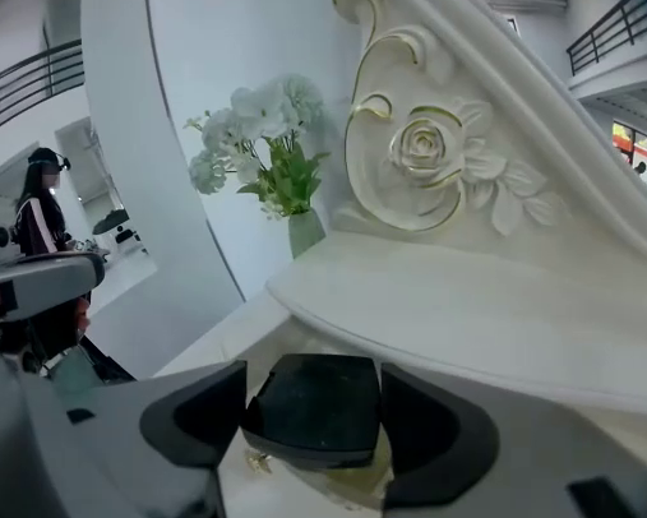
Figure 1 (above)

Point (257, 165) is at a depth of 0.15 m.
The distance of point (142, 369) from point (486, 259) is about 1.04 m.
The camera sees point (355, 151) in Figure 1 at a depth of 0.18 m.
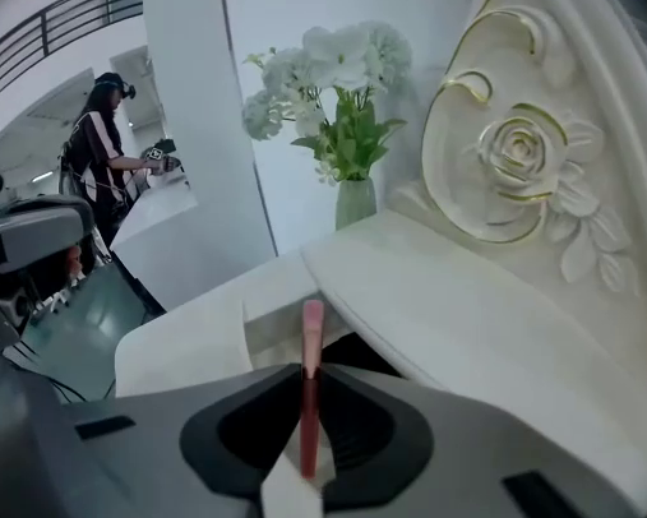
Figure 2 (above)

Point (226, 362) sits 0.17 m from the camera.
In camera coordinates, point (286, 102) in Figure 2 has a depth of 0.12 m.
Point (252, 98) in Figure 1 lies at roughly 0.12 m from the camera.
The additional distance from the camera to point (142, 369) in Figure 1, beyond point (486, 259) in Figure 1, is 0.35 m.
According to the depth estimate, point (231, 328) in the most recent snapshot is 0.21 m from the camera.
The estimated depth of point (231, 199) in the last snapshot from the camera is 0.68 m.
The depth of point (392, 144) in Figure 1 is 0.15 m.
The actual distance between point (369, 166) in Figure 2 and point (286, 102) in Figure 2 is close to 0.11 m.
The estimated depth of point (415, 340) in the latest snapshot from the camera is 0.11 m.
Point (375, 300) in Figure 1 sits 0.14 m from the camera.
